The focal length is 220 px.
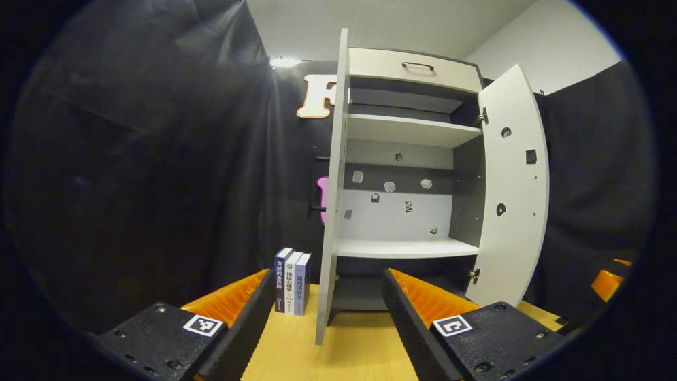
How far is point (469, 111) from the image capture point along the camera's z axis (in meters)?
0.642

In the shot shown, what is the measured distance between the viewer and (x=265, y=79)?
958 millimetres

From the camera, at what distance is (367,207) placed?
0.799 m

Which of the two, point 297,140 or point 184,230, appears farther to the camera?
point 297,140

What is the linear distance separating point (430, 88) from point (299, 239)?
893 mm

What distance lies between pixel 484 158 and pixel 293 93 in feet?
3.021

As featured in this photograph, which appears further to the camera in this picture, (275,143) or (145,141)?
(275,143)

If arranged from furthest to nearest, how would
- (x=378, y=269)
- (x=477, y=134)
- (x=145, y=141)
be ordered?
(x=378, y=269) > (x=477, y=134) > (x=145, y=141)

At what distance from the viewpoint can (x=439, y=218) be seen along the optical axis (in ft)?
2.589

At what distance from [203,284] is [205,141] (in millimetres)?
651

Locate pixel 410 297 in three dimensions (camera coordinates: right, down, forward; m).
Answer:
(0.046, 0.078, 0.119)

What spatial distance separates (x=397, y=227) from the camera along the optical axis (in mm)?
792

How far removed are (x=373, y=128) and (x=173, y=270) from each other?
0.868 meters

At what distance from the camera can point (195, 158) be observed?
642mm

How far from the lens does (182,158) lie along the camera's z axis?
57.2 cm

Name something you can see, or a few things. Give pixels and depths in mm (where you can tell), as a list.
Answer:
- shoe cabinet (405,133): 664 mm
- square black-and-white marker (201,325)

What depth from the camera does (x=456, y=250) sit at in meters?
0.585

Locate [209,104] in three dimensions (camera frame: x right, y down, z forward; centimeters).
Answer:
(-48.2, -35.8, 64.7)
